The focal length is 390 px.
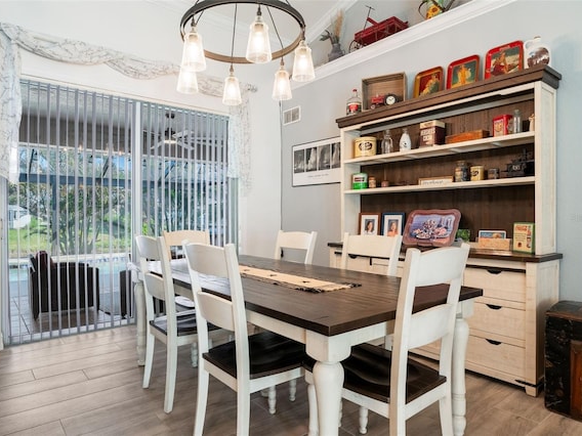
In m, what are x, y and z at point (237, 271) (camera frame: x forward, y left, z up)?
(1.53, 0.21, -0.21)

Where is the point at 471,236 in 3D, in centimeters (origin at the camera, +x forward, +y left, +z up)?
(309, -142, -15)

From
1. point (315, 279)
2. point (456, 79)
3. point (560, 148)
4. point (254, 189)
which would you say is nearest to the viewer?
point (315, 279)

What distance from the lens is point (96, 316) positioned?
143 inches

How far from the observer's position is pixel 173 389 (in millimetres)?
2084

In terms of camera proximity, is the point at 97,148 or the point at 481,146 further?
the point at 97,148

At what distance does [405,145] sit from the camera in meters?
3.27

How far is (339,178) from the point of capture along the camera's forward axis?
4.17 metres

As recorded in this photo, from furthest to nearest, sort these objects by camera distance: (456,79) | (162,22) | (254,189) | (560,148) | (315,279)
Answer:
(254,189)
(162,22)
(456,79)
(560,148)
(315,279)

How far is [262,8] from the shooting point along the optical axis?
14.1 ft

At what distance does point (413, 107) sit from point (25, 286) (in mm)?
3563

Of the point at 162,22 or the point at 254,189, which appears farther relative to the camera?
the point at 254,189

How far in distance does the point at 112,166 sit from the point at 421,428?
3.32m

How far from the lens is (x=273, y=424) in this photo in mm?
2012

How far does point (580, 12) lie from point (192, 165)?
3.43 metres

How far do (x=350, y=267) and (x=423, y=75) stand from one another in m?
1.76

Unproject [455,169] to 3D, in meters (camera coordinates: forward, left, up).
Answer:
(3.14, -1.31, 0.39)

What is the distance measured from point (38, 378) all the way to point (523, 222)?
349 cm

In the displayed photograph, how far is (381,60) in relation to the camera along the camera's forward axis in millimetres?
3742

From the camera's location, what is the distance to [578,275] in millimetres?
2546

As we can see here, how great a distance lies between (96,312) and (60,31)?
8.41ft

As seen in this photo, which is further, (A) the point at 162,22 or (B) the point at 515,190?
(A) the point at 162,22

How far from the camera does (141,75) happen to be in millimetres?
3726
